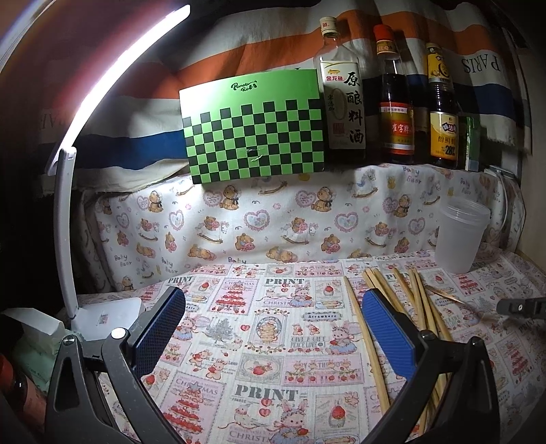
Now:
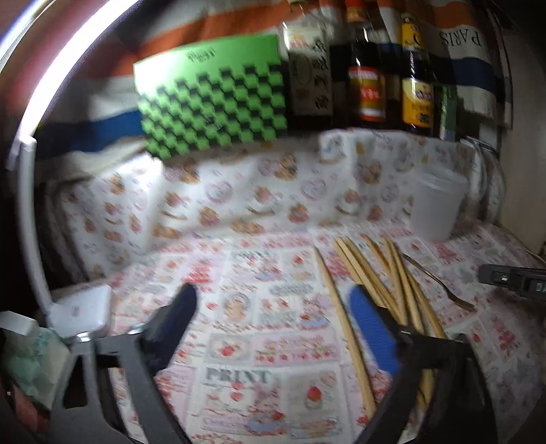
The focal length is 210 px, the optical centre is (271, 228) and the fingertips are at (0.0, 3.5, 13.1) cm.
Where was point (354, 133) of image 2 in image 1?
[386, 168]
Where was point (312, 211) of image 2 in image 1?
[343, 242]
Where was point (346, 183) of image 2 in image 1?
[377, 216]
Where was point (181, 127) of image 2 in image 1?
[223, 154]
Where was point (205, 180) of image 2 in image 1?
[243, 207]
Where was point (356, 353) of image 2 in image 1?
[379, 376]
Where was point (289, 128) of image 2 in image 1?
[326, 162]
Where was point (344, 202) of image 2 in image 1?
[374, 234]
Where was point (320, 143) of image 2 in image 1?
[355, 178]
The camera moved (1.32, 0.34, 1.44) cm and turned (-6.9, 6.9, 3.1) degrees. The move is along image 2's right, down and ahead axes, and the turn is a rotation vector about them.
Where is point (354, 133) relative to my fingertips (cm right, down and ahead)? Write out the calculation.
Match in image 1: (386, 168)
Lens distortion: too large to triangulate
Depth ~ 25.5 cm
Right of the camera ~ 11.6 cm
Down from the camera ~ -13.1 cm
From the fingertips = (right, down, depth) - fingertips = (11.6, -13.1, 25.5) - (0.0, 3.5, 13.1) = (11.6, -16.6, 12.4) cm
Between the fingers? no
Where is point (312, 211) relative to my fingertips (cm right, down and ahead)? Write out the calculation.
Match in image 1: (343, 242)
Lens distortion: small
With the camera's turn undone = (343, 242) rotated by (6.9, -6.9, -3.1) degrees = (316, 213)
Shift in x = 316 - 312 = 4 px, too small to triangulate
Depth ~ 31.0 cm
Right of the camera = (x - centre x) * depth / focal length = (312 - 271) * 31.0 / 210 = 6.1 cm
Down from the camera = (y - centre y) * depth / focal length = (211 - 228) * 31.0 / 210 = -2.5 cm
From the fingertips = (right, down, depth) - fingertips = (6.1, -2.5, 31.0) - (0.0, 3.5, 13.1) = (6.1, -6.0, 17.9) cm
Between the fingers? no
